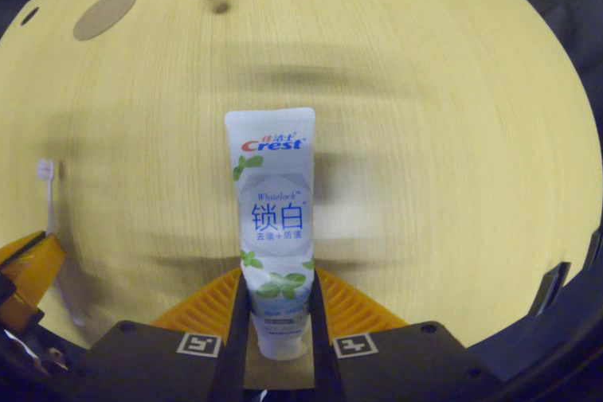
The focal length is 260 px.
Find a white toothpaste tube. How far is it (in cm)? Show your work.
Position in the image: (272, 212)
Endpoints: (240, 234), (313, 234)
Size in pixels = 313 - 240 = 73 px
Actual size ≈ 3.2 cm
Depth = focal length × actual size / size in pixels = 260 × 3.2 / 73 = 11.4 cm
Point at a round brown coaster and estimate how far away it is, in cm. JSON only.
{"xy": [105, 13], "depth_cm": 17.9}
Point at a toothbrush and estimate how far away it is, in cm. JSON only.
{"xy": [46, 170], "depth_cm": 15.6}
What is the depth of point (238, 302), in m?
0.106
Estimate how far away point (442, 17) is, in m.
0.158
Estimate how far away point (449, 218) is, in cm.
14.5
